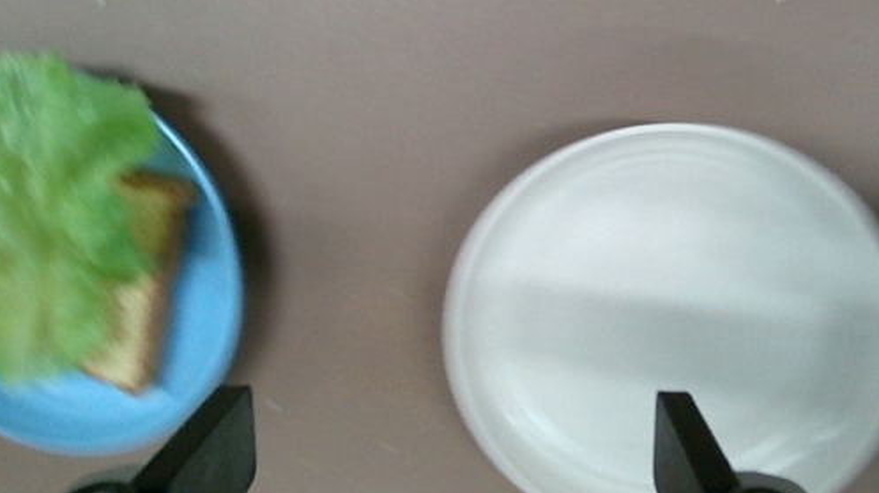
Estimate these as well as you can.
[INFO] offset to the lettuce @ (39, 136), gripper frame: left: 20.3 cm; up: 5.1 cm; forward: 15.8 cm
